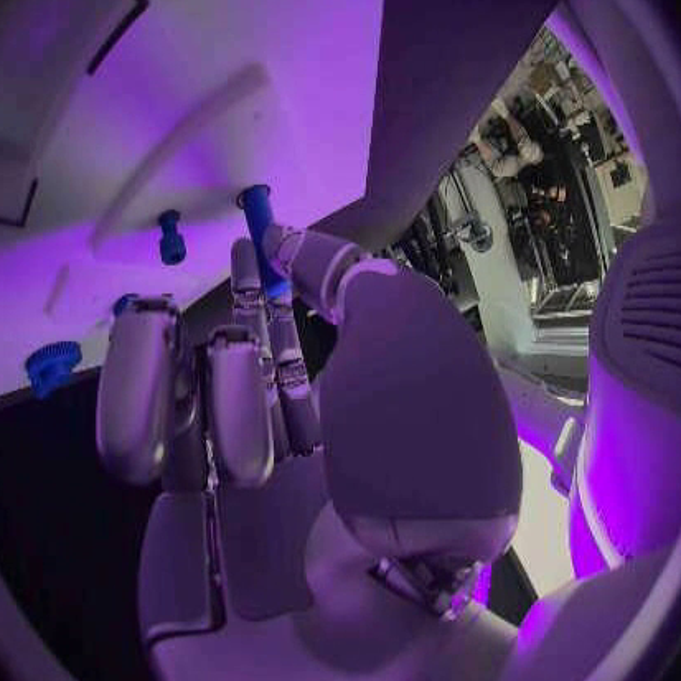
### I need to know: is the spot at pixel (342, 89) nearer the camera than the blue peg at (258, 215) is? Answer yes or no.
Yes

### Find the depth of the spot at pixel (422, 188). In millimeters, please.
279 millimetres.

### So how far away from us is the spot at pixel (152, 267) in this picture, in millimeters?
The depth is 114 millimetres.

### Quick one: how much further out is the spot at pixel (411, 134) than the spot at pixel (299, 112), in millimeters?
The gap is 61 millimetres.

